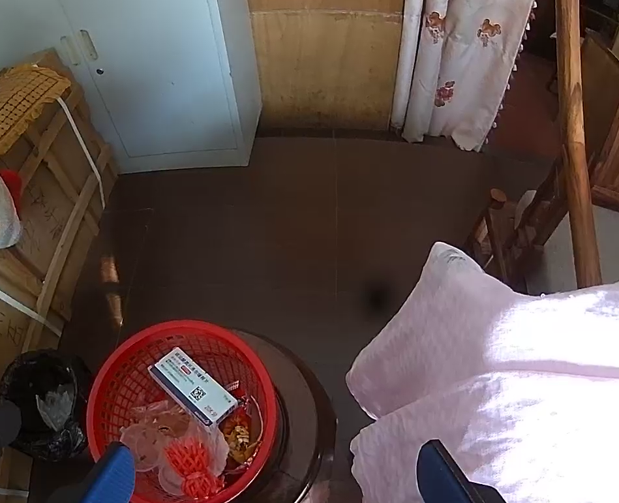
Operator: Where along the depth axis is the point at (448, 172), counting from the camera?
(A) 142.7 centimeters
(B) 274.8 centimeters
Robot: A
Operator: The basket at (94, 409) and the point at (139, 379): which is further from the camera?
(A) the basket at (94, 409)
(B) the point at (139, 379)
Robot: B
Operator: From this vantage point, how far off is the point at (246, 297)?
(A) 107.6 centimeters
(B) 22.7 centimeters
(C) 38.1 centimeters
(D) 64.0 centimeters
Robot: A
Operator: I need to know which is nearer the camera, the point at (209, 395) or the point at (351, 1).
(A) the point at (351, 1)
(B) the point at (209, 395)
Robot: B
Operator: At what distance from the camera does the point at (25, 299) appear?
(A) 26.5 centimeters
(B) 46.5 centimeters
(C) 81.4 centimeters
(D) 142.7 centimeters
Robot: C
Operator: Camera distance of the point at (228, 452)?
(A) 53.6 centimeters
(B) 78.0 centimeters
(C) 36.9 centimeters
(D) 113.5 centimeters
Robot: C
